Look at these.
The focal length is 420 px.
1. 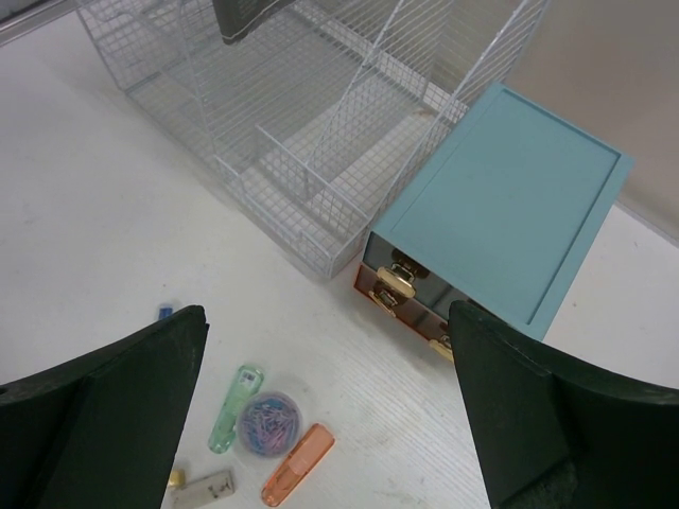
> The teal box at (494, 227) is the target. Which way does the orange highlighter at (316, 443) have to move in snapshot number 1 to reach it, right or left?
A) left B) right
B
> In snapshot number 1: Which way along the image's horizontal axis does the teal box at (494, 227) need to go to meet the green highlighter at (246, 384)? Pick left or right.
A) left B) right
A
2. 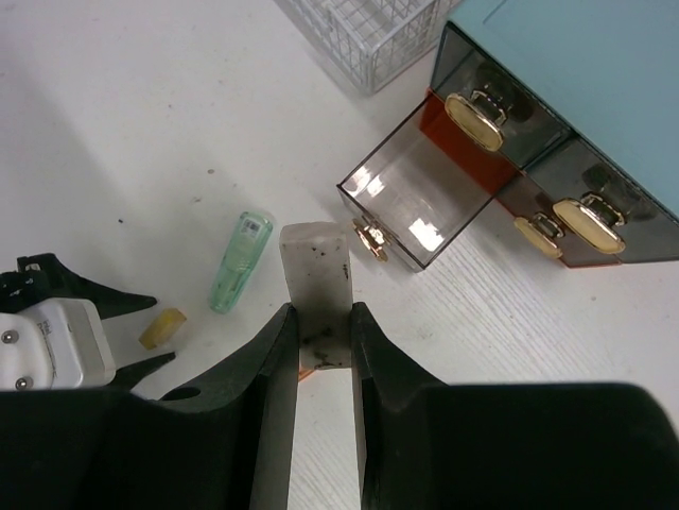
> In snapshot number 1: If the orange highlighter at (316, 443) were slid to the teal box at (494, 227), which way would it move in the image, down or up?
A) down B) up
B
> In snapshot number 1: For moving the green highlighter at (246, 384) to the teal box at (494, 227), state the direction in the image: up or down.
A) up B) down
A
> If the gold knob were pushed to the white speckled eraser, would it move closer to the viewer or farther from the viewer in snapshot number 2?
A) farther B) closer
B
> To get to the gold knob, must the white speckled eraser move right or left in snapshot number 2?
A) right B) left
A
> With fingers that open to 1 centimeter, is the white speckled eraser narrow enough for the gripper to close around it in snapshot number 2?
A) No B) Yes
A
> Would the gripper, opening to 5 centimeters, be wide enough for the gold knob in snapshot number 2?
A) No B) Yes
B
